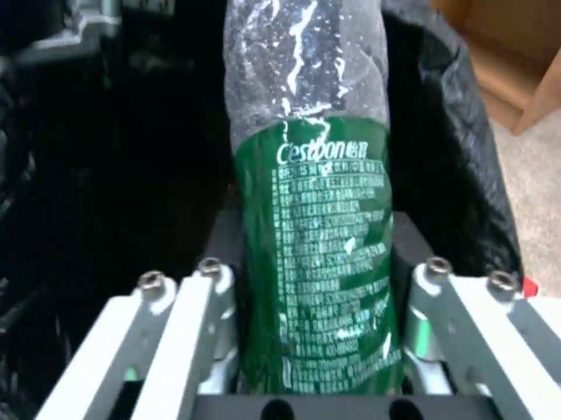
the point at <523, 84> z-depth:
82 centimeters.
camera range to the point at <484, 90>:
85 centimeters.
closer to camera (the point at <504, 18> vs the point at <513, 86>):
The point at <513, 86>.
the point at <513, 75> vs the point at <308, 174> closest:
The point at <308, 174>.
lens-to-point at <534, 77> distance:
85 centimeters.
